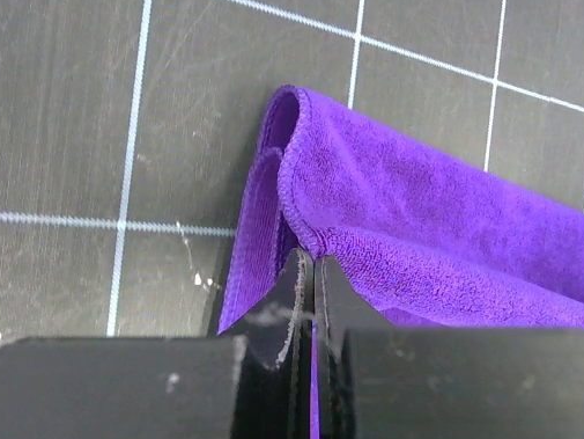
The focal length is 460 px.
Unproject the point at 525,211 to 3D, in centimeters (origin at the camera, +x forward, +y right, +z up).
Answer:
(26.4, 14.1, 0.5)

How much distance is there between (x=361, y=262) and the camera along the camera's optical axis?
16.1cm

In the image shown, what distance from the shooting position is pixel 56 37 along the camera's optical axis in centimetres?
18.3

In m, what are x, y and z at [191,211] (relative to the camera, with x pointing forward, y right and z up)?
(0.210, -0.045, 0.004)

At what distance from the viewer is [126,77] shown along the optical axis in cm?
19.5

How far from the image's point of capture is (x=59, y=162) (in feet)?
0.61

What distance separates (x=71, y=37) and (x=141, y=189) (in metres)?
0.07

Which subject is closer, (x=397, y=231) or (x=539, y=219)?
(x=397, y=231)

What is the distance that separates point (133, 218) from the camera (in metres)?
0.20

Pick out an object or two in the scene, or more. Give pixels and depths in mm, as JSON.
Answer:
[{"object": "purple towel", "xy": [450, 232], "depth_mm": 239}]

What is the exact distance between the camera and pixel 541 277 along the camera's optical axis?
0.887 feet

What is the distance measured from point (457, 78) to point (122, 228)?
206mm

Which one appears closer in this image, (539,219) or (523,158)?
(539,219)

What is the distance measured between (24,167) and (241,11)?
0.12 m

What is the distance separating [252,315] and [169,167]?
12.6 centimetres

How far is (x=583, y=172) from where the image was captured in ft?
1.05

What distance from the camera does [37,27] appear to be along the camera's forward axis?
0.18m

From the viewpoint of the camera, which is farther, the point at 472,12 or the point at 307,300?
the point at 472,12
